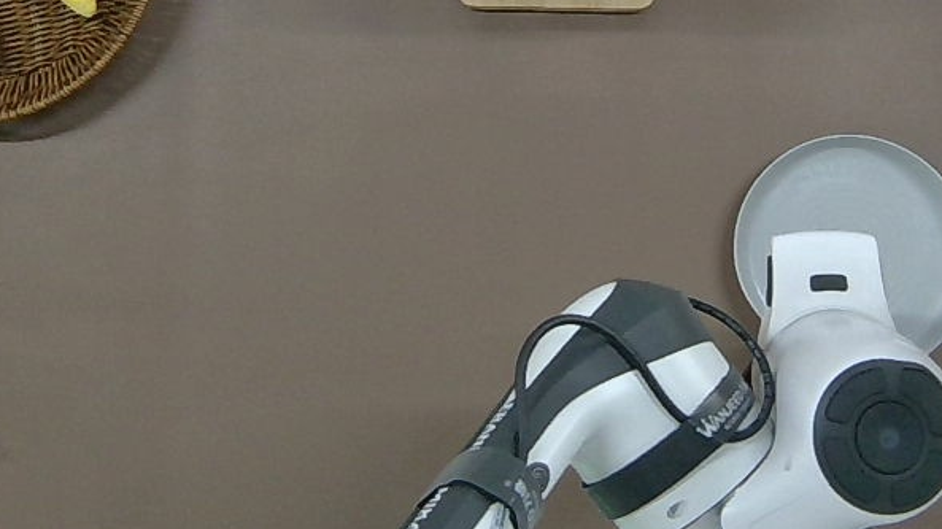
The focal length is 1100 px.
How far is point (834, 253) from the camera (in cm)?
65.3
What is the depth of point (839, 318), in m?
0.615
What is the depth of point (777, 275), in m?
0.652
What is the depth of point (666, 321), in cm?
54.8
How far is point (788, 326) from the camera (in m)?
0.629
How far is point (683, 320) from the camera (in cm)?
55.7
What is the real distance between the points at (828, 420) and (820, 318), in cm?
12.6
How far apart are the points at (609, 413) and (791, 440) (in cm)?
8.6
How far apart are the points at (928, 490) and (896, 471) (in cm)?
1.7
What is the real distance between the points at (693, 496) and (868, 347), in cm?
11.0
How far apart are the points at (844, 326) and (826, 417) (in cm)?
7.3
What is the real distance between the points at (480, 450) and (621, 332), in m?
0.088
